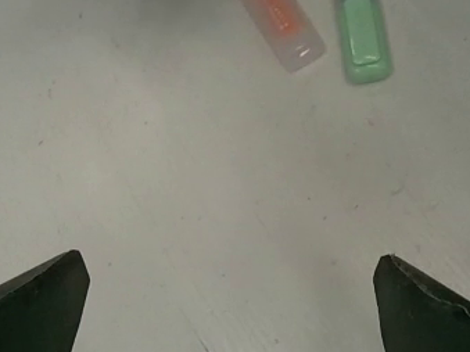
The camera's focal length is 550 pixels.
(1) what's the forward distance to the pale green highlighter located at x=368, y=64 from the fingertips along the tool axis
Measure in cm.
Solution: The pale green highlighter located at x=368, y=64 is 15.9 cm ahead.
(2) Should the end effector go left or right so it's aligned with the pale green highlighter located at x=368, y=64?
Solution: Right.
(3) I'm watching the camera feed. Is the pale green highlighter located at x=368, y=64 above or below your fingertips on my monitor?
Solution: The pale green highlighter located at x=368, y=64 appears above the fingertips in the frame.
